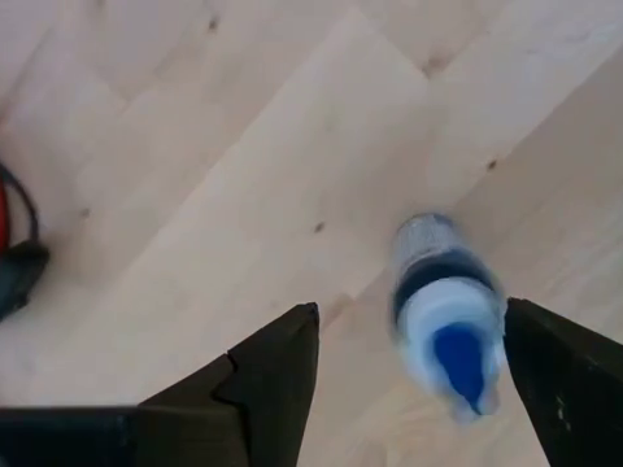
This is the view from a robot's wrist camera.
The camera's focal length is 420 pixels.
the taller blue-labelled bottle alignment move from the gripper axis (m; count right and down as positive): [0.010, -0.004]
